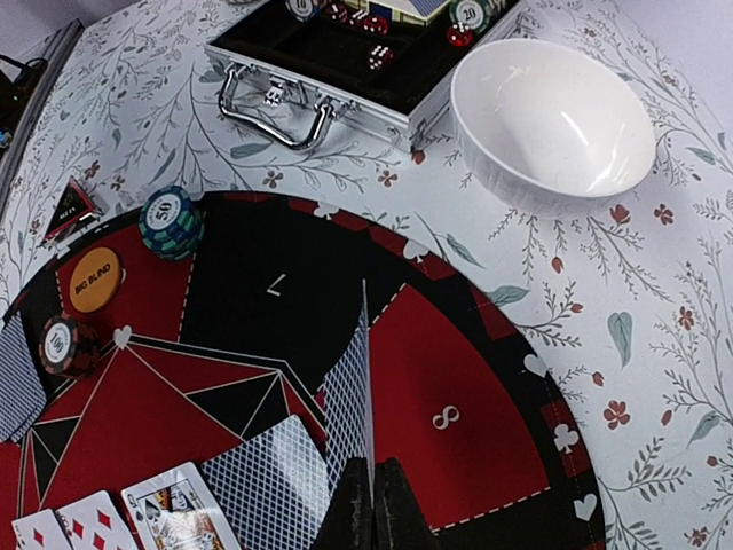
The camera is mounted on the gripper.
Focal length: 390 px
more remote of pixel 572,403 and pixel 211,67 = pixel 211,67
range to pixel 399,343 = 20cm
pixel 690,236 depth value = 21cm
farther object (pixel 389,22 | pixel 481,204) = pixel 389,22
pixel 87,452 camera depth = 18cm
